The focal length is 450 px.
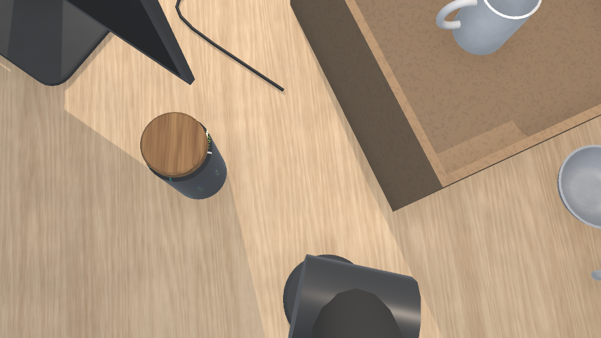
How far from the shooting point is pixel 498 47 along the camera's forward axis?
0.568 metres

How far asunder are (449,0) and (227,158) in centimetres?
36.1

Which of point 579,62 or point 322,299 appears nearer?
point 322,299

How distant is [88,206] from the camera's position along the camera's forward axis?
1.706 ft

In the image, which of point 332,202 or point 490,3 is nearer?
point 332,202

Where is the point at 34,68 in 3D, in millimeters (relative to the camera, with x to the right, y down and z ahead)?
(-324, -122, 543)

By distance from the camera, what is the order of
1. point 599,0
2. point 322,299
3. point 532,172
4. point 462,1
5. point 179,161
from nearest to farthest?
1. point 322,299
2. point 179,161
3. point 462,1
4. point 532,172
5. point 599,0

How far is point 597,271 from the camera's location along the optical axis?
0.499 metres

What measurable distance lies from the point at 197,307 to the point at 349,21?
34.5 centimetres

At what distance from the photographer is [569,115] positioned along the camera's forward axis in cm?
56.5

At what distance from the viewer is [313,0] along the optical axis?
485mm

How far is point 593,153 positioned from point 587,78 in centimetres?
10.6

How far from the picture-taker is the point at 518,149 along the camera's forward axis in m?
0.376

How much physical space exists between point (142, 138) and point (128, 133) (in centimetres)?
15.8

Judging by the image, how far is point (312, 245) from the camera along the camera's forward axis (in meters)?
0.520

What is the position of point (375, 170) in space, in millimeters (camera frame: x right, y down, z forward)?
(89, 1, 527)

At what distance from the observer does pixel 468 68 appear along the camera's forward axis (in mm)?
573
